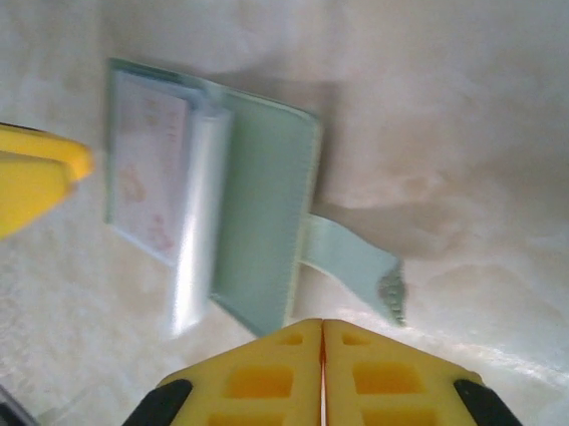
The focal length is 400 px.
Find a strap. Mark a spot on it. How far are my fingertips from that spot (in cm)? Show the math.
Where the fingertips would meet: pixel (323, 338), depth ≈ 9.3 cm
Strap: pixel (335, 251), depth ≈ 16.2 cm
Ahead = object depth - fingertip depth = 16.2 - 9.3 = 6.9 cm
Right of the fingertips ≈ 0.5 cm
Down from the fingertips ≈ -1.0 cm
Straight-line distance = √(ahead² + right² + down²) = √(6.9² + 0.5² + (-1.0)²) = 7.0 cm
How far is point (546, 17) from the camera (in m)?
0.112
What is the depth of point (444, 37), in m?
0.129
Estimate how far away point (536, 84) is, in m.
0.116
